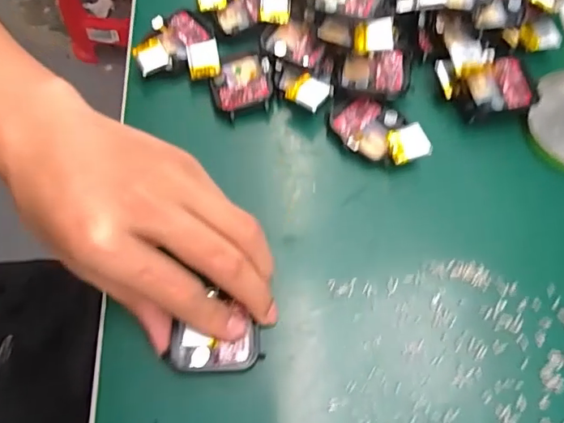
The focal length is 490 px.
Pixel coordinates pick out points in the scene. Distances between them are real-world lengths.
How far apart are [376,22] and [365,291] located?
151mm

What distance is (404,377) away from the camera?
0.246 metres

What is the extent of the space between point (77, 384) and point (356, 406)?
0.234 m

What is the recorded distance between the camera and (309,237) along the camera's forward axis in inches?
10.77

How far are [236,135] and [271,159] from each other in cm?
2.8

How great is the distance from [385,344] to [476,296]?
0.183 feet

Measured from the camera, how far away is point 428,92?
1.010ft

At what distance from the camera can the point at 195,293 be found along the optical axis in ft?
0.702

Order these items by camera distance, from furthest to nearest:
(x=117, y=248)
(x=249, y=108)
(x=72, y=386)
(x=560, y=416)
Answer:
(x=72, y=386)
(x=249, y=108)
(x=560, y=416)
(x=117, y=248)

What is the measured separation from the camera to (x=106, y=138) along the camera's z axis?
227mm

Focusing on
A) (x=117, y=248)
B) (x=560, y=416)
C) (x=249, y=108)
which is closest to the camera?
(x=117, y=248)

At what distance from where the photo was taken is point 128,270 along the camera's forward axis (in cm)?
19.9

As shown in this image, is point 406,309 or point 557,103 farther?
point 557,103

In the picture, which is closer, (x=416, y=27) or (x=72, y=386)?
(x=416, y=27)

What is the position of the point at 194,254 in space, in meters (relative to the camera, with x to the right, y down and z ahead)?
(-0.037, 0.018, 0.209)

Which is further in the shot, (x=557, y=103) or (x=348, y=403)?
(x=557, y=103)

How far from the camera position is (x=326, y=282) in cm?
26.3

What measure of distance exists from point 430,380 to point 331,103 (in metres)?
0.162

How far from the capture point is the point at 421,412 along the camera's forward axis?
240mm

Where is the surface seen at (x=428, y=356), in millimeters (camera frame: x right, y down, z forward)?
(74, 72, 250)

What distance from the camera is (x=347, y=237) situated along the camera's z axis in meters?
0.273

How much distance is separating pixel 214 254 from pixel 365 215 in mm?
103

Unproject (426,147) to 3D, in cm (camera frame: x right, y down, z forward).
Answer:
(8.2, -3.6, 27.5)
